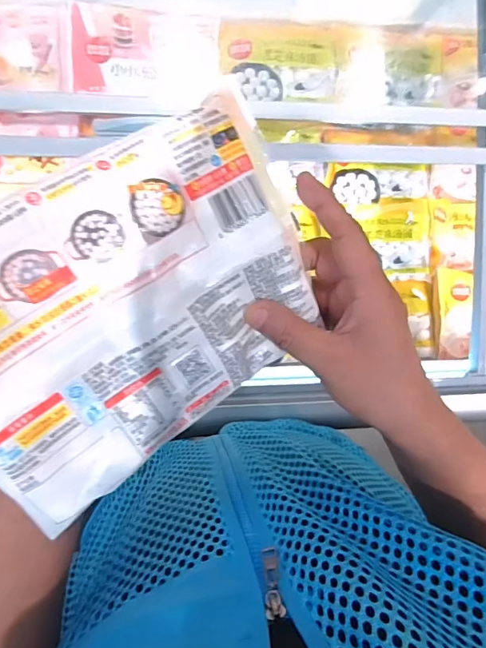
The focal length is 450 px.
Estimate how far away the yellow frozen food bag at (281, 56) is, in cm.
83.3
